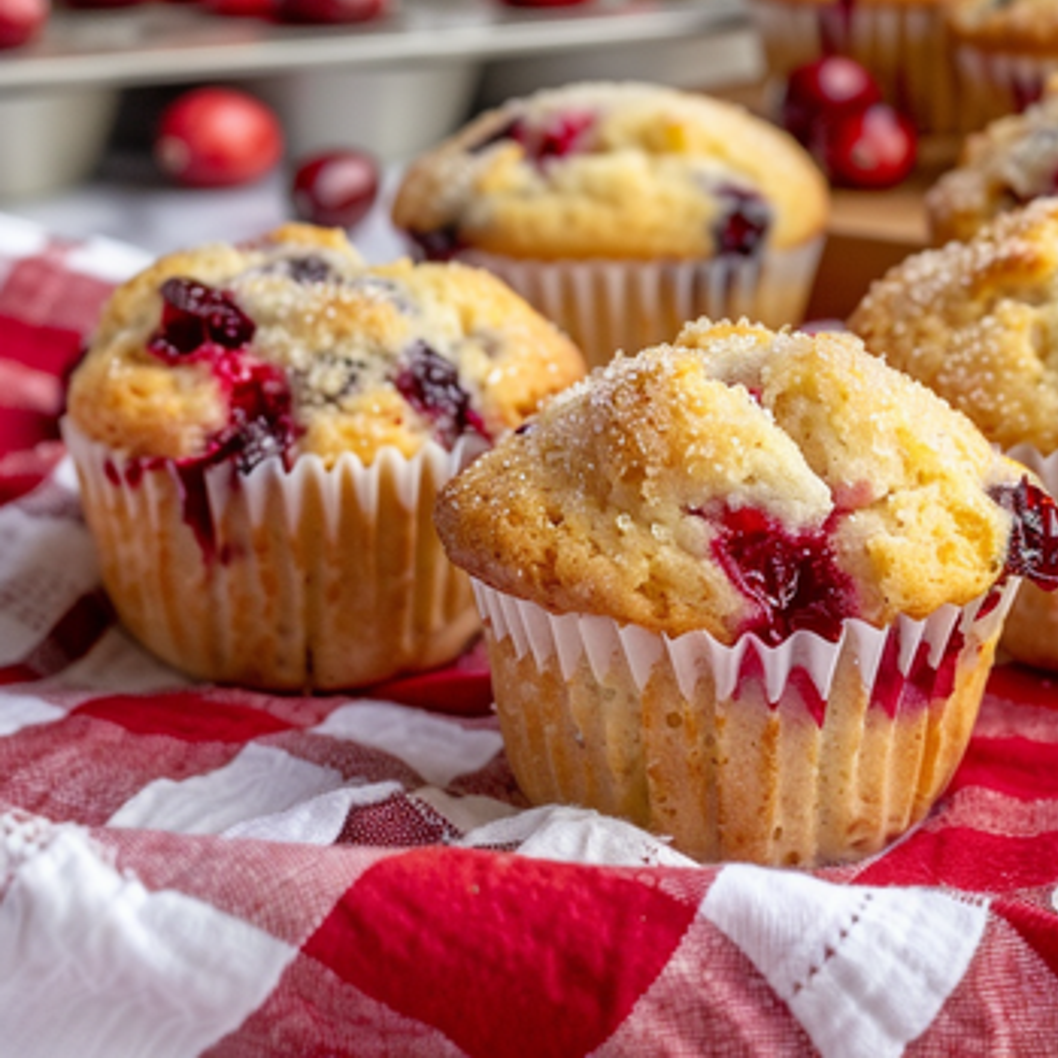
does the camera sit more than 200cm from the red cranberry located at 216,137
No.

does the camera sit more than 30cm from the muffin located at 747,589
Yes.

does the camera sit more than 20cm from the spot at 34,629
Yes.

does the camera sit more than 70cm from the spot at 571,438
No.

